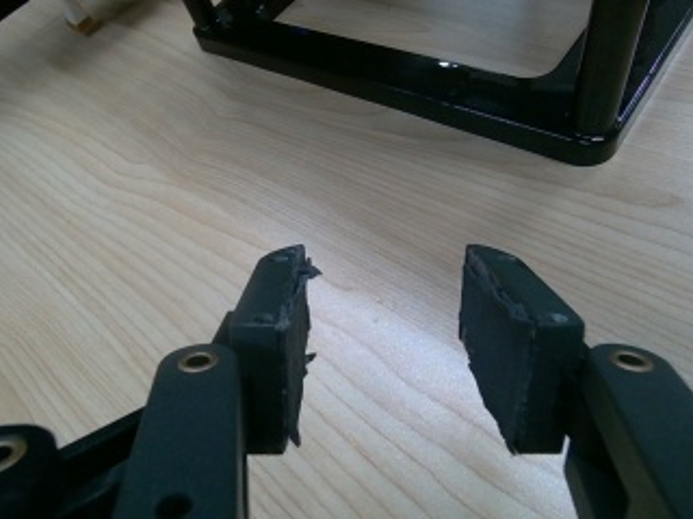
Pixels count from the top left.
Of the point at (35,258) and the point at (527,243), which lies nearer to the camera? Reply in plain English. From the camera's viewpoint, the closer of the point at (35,258) and the point at (527,243) is the point at (527,243).
For the point at (440,485) and the point at (328,178), which is farther from the camera? Reply in plain English. In terms of distance to the camera, between the point at (440,485) and the point at (328,178) the larger belongs to the point at (328,178).
Say the depth of the point at (434,373). Reply in plain English. Looking through the camera, the point at (434,373) is about 0.164 m away.
Give me the range from the camera to the point at (449,431). Reply in plain English. The depth of the point at (449,431) is 0.152 m.
What's the distance to the point at (96,206) from the camera position? Reply in plain English. The point at (96,206) lies at roughly 0.258 m from the camera.
